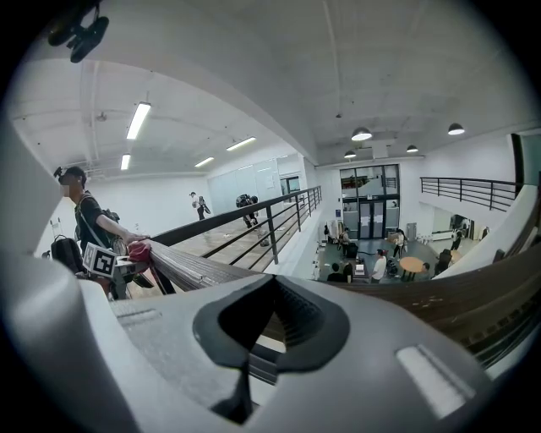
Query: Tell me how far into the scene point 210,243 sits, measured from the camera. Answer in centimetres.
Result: 317.9 centimetres
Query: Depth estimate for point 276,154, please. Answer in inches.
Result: 186.6 inches
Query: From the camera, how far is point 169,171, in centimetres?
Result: 466.4 centimetres
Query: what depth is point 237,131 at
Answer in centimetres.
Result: 420.3 centimetres
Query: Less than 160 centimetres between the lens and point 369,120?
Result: no
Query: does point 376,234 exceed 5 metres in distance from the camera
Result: yes
